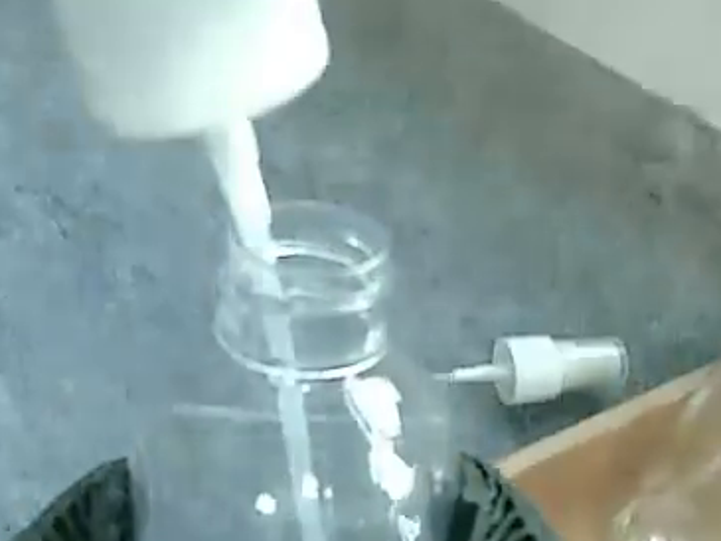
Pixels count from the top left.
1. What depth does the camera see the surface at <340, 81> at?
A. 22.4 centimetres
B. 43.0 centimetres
B. 43.0 centimetres
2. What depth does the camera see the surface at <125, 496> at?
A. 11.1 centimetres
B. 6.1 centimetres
A. 11.1 centimetres
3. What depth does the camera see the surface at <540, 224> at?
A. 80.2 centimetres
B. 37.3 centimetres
B. 37.3 centimetres
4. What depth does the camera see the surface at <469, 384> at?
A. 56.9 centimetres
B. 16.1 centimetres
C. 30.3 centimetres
C. 30.3 centimetres
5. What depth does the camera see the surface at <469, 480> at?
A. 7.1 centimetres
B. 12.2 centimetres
B. 12.2 centimetres
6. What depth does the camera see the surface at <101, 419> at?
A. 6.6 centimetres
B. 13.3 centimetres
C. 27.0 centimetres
C. 27.0 centimetres
